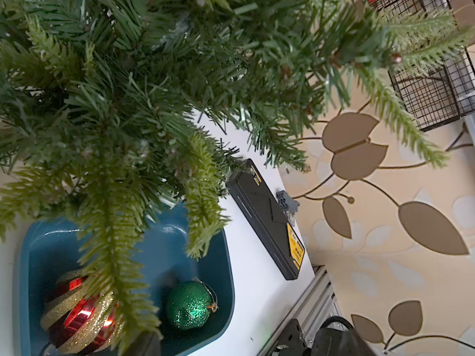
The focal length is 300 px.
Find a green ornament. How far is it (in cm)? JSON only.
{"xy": [190, 305], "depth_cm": 36.6}
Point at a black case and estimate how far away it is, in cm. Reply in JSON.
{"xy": [252, 195], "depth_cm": 58.6}
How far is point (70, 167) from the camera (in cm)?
13.0
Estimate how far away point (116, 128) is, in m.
0.138
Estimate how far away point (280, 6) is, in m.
0.118
